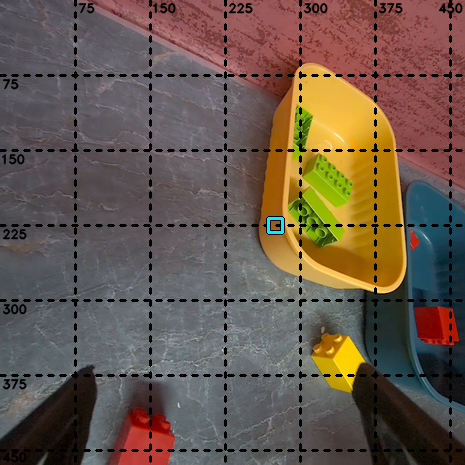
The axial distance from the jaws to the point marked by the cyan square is 16 centimeters.
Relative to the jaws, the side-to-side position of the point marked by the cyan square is 5 centimeters right.
